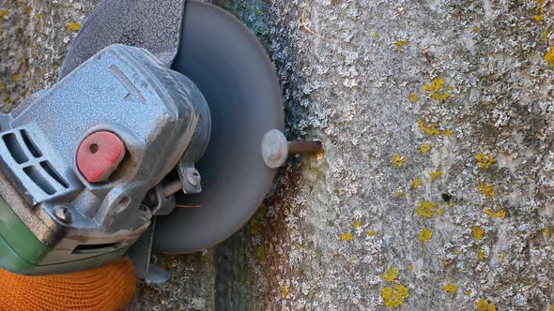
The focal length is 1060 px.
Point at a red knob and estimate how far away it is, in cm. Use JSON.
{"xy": [100, 155], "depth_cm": 46.7}
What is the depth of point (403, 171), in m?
0.489
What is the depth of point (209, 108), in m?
0.530
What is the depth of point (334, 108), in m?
0.511
